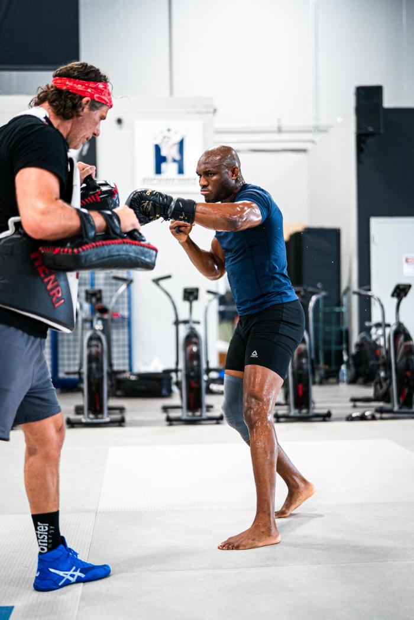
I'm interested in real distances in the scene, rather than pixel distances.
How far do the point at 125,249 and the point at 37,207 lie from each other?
0.30 meters

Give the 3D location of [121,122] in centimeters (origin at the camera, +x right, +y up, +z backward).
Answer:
(-121, 267, -993)

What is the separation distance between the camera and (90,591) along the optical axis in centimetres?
240

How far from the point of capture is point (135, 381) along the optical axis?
8.99 meters

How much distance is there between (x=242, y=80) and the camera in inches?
510

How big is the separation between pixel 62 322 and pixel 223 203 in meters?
0.94

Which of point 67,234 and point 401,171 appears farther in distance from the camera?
point 401,171

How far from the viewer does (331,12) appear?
12672 millimetres

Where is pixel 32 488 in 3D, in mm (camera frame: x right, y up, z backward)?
(-600, -614, -2400)

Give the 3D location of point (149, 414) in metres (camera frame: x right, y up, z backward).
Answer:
(-0.61, -1.11, -7.41)

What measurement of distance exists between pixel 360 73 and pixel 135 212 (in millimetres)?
11594

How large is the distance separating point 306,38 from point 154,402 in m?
7.84

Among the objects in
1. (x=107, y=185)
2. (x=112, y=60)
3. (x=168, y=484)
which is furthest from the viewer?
(x=112, y=60)

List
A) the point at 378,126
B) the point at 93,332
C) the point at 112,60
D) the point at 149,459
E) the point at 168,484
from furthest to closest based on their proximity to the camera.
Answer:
the point at 112,60
the point at 378,126
the point at 93,332
the point at 149,459
the point at 168,484

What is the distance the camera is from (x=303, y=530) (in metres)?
3.10

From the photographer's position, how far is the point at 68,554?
248 centimetres

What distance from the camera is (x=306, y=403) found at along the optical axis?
21.7 ft

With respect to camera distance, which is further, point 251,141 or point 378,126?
point 251,141

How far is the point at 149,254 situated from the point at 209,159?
931 millimetres

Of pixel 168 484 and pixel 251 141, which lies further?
pixel 251 141

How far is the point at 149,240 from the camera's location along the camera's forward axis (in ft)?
32.3

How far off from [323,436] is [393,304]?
480cm

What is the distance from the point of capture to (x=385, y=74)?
1286 centimetres
